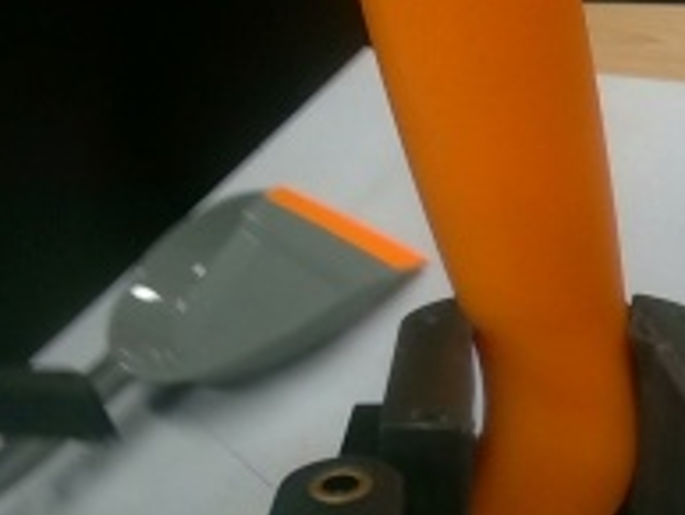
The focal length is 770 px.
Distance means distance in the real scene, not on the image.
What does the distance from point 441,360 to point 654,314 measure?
0.105 feet

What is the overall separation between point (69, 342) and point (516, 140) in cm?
52.2

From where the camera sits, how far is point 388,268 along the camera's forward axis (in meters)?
0.422

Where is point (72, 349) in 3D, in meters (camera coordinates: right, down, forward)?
(-0.176, 0.063, 0.551)

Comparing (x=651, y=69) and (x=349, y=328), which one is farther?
(x=651, y=69)

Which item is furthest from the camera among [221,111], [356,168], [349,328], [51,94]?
[221,111]

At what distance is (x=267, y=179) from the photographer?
574 mm

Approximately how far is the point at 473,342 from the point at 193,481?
33.0 cm

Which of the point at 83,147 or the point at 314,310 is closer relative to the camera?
the point at 314,310

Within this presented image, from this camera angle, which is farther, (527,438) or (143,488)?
(143,488)

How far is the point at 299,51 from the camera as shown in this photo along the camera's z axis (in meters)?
0.837

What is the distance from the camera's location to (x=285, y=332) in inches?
16.08

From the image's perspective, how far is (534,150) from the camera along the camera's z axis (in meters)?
0.084

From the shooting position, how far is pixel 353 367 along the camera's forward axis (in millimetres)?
389

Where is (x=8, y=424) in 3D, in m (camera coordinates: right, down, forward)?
(-0.092, 0.048, 0.234)

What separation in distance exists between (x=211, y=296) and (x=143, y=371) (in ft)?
0.228

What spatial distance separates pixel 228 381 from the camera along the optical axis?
430mm

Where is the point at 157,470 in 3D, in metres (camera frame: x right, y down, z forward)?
(-0.095, 0.112, 0.419)

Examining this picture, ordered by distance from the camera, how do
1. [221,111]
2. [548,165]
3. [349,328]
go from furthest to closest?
[221,111] → [349,328] → [548,165]

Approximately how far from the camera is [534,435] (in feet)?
0.298

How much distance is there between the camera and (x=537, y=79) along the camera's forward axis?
83 millimetres

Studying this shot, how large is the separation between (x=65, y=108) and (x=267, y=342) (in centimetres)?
37.6
